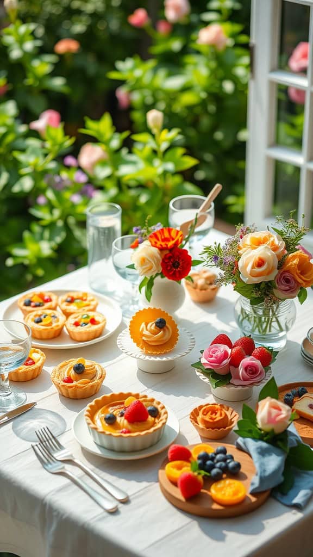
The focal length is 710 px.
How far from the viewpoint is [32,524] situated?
1403mm

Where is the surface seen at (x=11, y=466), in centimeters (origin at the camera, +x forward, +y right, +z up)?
(143, -29, -38)

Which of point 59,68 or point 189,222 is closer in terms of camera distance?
point 189,222

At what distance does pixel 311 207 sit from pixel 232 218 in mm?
1092

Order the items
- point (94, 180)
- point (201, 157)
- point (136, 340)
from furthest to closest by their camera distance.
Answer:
point (201, 157), point (94, 180), point (136, 340)

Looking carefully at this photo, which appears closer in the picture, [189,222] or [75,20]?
[189,222]

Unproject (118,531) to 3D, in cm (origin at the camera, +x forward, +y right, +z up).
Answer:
(126, -7, -45)

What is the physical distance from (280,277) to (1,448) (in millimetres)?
710

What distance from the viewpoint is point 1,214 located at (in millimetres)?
3234

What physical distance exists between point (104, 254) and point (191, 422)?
0.75 meters

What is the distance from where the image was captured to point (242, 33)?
4.06m

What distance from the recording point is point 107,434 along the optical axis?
4.62 feet

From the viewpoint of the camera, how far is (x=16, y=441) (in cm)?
150

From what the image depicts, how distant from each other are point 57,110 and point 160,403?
9.85 ft

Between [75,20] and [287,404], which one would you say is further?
[75,20]

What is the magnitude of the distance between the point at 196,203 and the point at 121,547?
119 centimetres

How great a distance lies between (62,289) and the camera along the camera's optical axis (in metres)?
2.03

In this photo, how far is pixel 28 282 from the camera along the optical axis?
3273mm

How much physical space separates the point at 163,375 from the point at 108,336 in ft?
0.65

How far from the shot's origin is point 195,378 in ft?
5.55

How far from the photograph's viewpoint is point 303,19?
257 cm

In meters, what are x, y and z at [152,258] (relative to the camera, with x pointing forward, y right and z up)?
(1.71, -0.01, 0.05)

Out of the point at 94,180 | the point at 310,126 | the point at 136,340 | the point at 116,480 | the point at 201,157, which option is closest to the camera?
the point at 116,480
